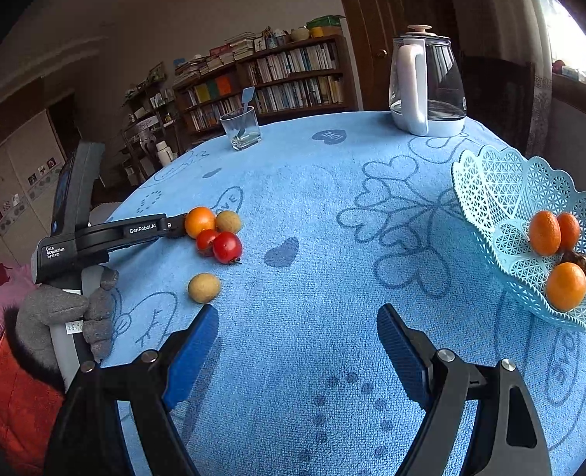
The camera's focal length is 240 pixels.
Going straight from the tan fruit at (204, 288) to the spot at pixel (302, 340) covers 8.9 cm.
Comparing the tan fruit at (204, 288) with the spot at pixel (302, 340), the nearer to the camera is the spot at pixel (302, 340).
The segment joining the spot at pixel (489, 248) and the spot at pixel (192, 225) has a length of 25.7 cm.
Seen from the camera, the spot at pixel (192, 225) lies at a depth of 23.9 cm.
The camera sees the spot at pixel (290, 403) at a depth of 11.5 cm.
